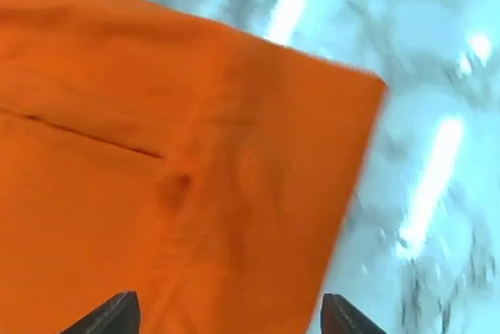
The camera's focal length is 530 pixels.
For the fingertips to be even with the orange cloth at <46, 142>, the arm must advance 0.15 meters.
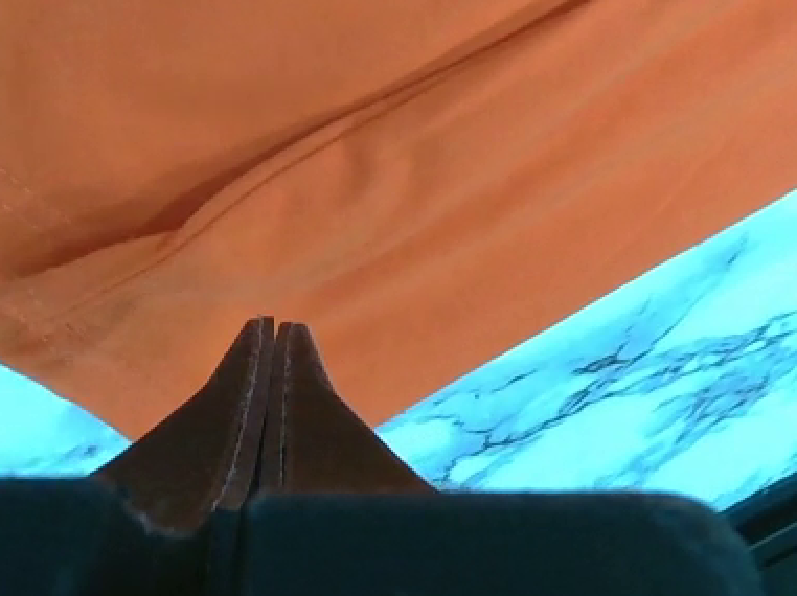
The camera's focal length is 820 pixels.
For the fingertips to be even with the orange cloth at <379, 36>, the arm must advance 0.07 meters.
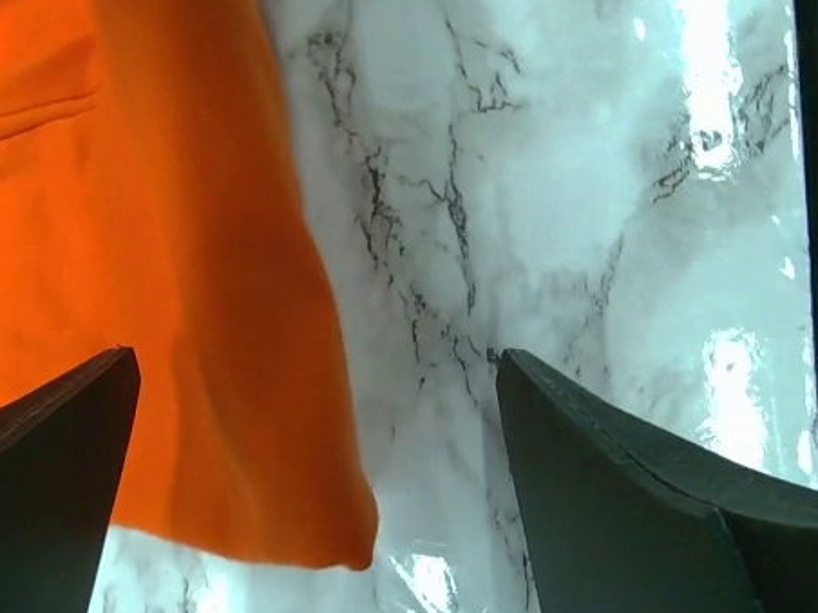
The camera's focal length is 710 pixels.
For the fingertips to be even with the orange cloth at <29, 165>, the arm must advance 0.08 meters.
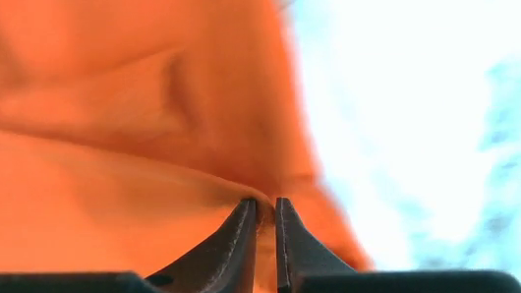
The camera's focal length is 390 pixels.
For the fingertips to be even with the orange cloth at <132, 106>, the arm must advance 0.03 meters.
